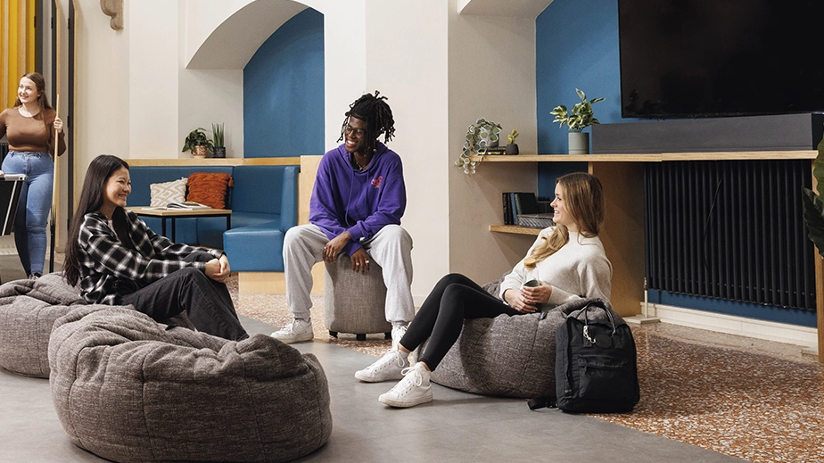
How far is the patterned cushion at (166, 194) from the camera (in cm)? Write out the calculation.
Edge pixels: (150, 197), (186, 190)
True span ~ 31.8 cm
Apparent span = sqrt((186 - 150)**2 + (197 - 190)**2) = 37 px
Focal length ~ 1010 px
Distance from the camera = focal length * true span / apparent span = 1010 * 31.8 / 37 = 868.1 cm
